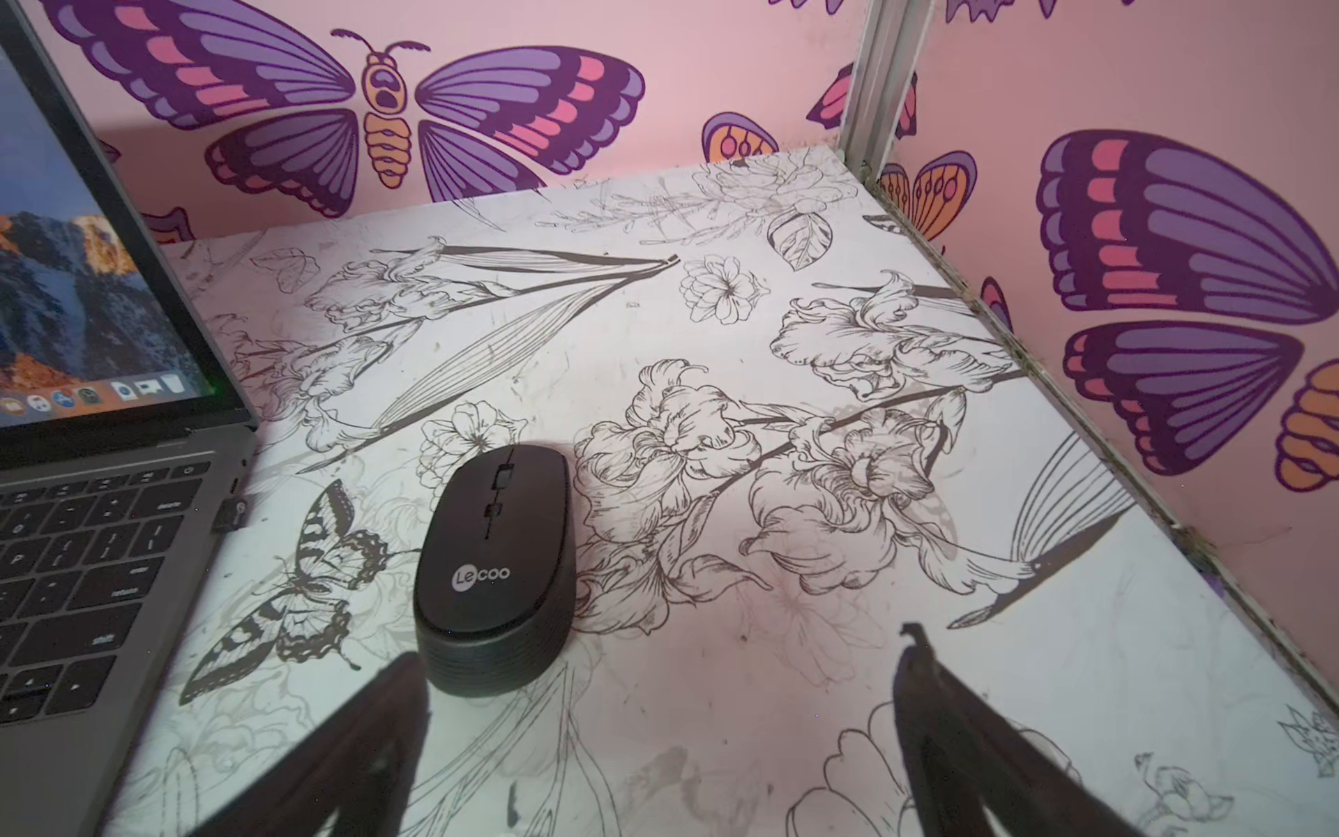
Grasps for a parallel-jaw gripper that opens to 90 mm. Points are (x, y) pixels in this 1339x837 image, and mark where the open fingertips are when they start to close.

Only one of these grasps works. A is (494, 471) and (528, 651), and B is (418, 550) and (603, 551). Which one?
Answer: B

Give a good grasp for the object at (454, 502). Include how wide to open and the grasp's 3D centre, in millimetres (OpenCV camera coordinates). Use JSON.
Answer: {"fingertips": [[412, 566], [602, 545]], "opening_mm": 79, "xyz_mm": [-63, 57, 196]}

